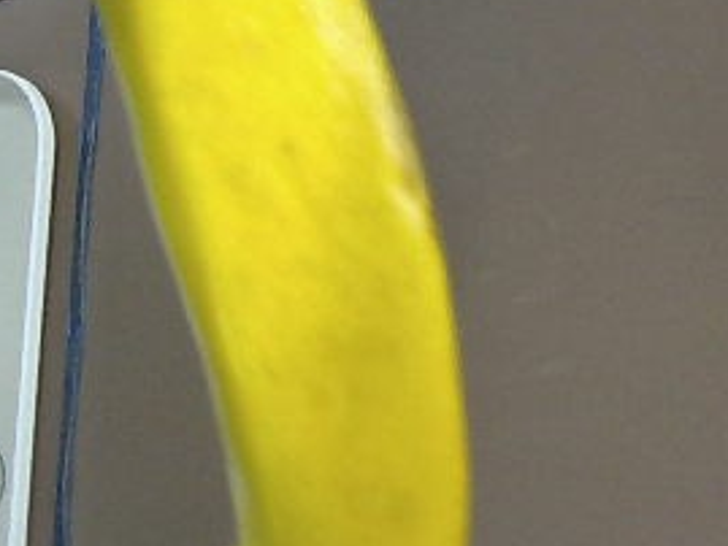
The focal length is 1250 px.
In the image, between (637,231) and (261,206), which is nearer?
(261,206)

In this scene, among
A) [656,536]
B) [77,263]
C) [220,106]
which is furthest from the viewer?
[77,263]

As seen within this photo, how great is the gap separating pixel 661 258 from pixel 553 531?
9.5 centimetres

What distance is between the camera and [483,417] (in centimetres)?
42.5

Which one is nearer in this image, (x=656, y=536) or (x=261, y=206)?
(x=261, y=206)

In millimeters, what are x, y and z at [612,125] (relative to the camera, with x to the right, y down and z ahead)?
(81, -48, 400)

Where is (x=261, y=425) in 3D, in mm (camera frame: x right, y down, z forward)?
(-16, 23, 199)

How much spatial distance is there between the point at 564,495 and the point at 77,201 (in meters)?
0.244

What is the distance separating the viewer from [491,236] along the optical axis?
424 millimetres

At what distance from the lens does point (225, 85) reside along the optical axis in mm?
193

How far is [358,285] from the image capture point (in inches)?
7.77

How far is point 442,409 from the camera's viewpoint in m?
0.203

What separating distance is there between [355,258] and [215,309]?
2.3 centimetres

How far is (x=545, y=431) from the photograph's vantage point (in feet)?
1.351

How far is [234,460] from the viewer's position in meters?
0.207

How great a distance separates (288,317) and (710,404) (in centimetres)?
22.1

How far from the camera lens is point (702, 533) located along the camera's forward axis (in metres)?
0.382

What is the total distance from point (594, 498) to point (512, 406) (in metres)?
0.040

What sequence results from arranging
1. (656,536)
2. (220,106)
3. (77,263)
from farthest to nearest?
(77,263), (656,536), (220,106)

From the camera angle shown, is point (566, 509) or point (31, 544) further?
point (31, 544)

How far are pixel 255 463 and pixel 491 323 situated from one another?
22.9 centimetres

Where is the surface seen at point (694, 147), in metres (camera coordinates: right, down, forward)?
(0.103, -0.039, 0.385)

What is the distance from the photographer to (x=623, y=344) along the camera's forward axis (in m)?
0.397
